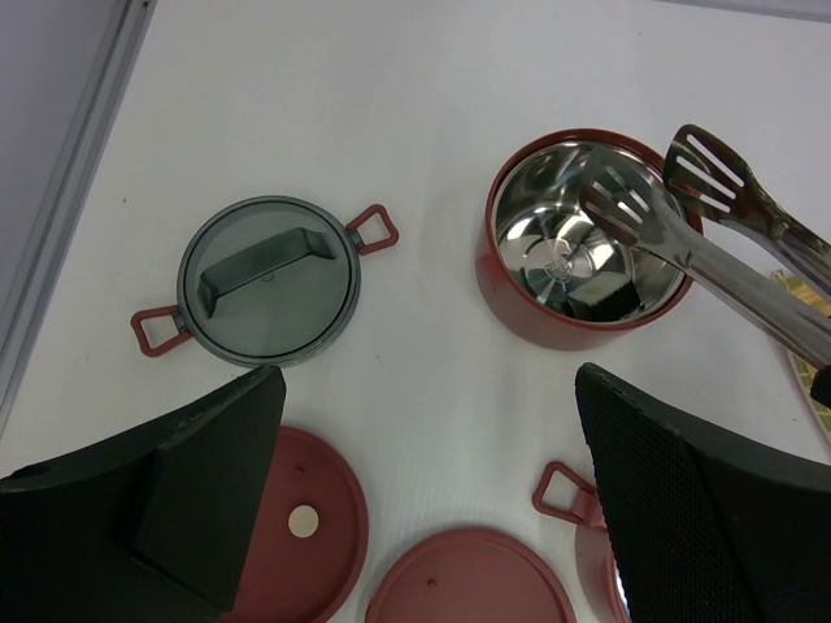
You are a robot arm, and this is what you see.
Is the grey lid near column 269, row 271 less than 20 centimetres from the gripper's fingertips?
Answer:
nope
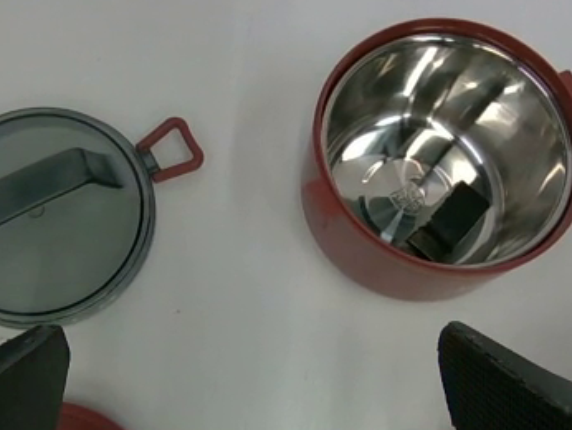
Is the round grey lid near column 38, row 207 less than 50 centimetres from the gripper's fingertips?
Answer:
yep
